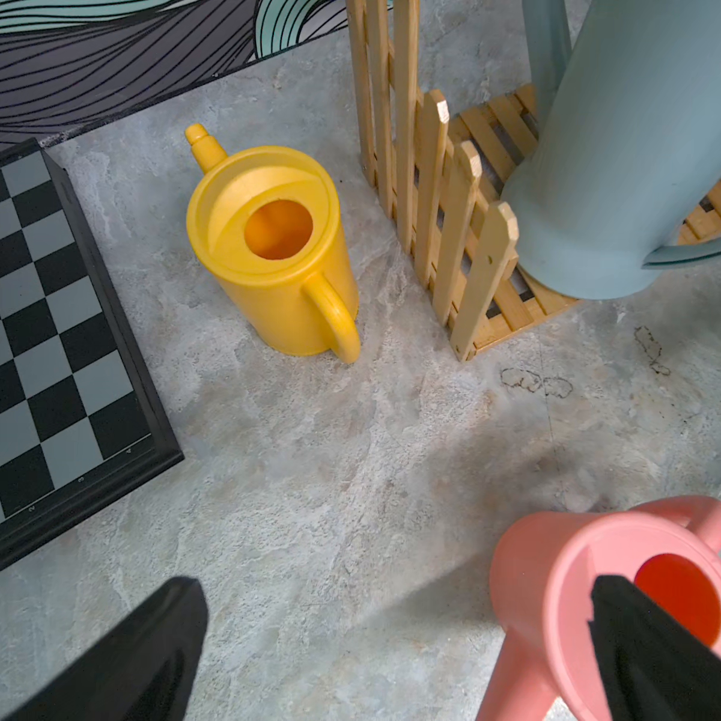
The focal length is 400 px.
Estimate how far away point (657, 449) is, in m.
0.32
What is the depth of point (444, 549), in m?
0.30
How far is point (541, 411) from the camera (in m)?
0.33
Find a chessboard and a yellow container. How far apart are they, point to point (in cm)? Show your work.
Chessboard: pixel (32, 414), depth ~ 29.7 cm
Yellow container: pixel (264, 223), depth ~ 25.9 cm
Offset in the image plane ~ 21.8 cm
Depth offset = 29.7 - 25.9 = 3.8 cm
Distance = sqrt(offset in the image plane**2 + depth offset**2) = sqrt(21.8**2 + 3.8**2) = 22.1 cm
